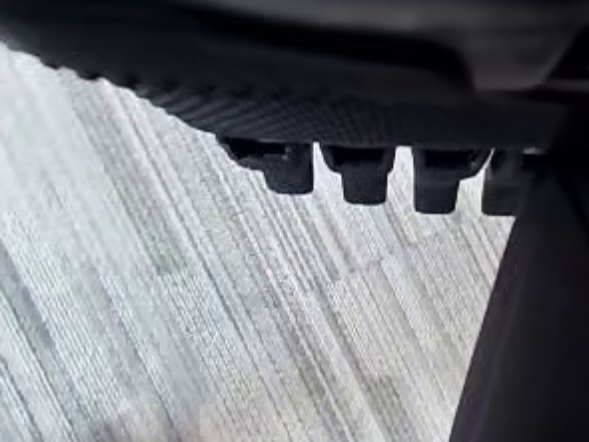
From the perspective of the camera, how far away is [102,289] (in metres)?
0.550

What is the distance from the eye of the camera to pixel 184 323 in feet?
1.812

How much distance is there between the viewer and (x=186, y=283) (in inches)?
22.04

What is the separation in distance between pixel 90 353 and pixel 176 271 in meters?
0.096

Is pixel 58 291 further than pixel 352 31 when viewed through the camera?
Yes

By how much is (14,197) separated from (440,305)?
0.389 meters

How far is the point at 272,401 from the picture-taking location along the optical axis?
54.6 cm

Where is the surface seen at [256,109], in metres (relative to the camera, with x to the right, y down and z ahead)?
(-0.004, -0.012, 0.068)

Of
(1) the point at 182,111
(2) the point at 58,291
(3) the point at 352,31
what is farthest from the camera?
(2) the point at 58,291

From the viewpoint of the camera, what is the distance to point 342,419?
0.549 metres

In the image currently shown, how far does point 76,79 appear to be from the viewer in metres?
0.587

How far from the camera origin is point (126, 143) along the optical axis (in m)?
0.580

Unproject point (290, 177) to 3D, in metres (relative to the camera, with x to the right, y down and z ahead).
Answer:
(0.000, -0.008, 0.115)

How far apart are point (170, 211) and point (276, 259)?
0.102 m

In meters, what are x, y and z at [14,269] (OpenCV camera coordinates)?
(-0.225, 0.042, 0.546)

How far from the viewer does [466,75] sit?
5.2 centimetres

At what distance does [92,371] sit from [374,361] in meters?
0.244

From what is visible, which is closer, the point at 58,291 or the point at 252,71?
the point at 252,71

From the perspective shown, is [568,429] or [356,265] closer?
[568,429]

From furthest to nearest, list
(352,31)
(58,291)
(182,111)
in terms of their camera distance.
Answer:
1. (58,291)
2. (182,111)
3. (352,31)

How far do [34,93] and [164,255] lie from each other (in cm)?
17.4

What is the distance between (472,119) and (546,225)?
1.4 cm

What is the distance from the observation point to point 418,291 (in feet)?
1.924
